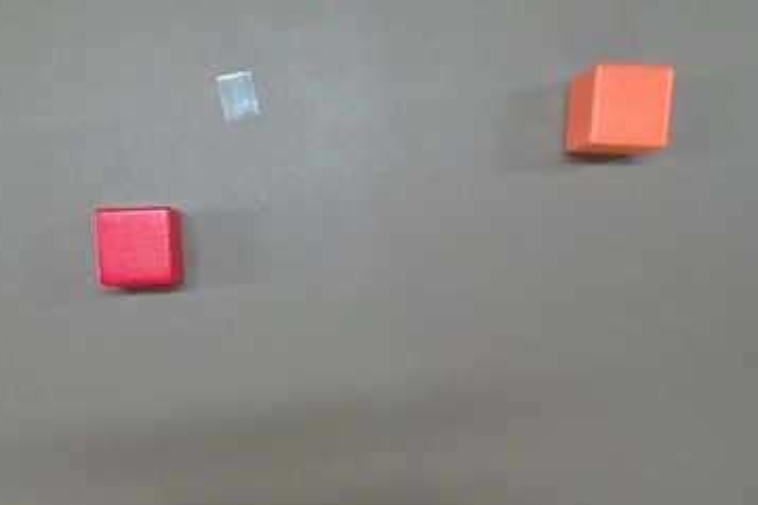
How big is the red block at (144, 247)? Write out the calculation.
True size ≈ 5.2 cm
Endpoints: (97, 247), (180, 247)
Size in pixels = 180 − 97 = 83 px
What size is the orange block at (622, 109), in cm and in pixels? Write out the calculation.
True size ≈ 6.1 cm
Endpoints: (569, 106), (670, 113)
Size in pixels = √((670 − 569)² + (113 − 106)²) = 101 px
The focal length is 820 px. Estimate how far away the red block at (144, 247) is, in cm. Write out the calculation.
Depth = focal length × true size / size in pixels = 820 × 5.2 / 83 = 51.4 cm
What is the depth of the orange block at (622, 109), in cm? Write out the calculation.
Depth = focal length × true size / size in pixels = 820 × 6.1 / 101 = 49.5 cm
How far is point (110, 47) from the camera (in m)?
0.548
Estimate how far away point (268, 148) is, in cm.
56.0
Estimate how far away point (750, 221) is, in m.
0.570
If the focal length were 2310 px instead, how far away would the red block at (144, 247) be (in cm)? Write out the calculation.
Depth = focal length × true size / size in pixels = 2310 × 5.2 / 83 = 144.7 cm
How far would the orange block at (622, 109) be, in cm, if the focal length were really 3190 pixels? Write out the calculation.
Depth = focal length × true size / size in pixels = 3190 × 6.1 / 101 = 192.7 cm
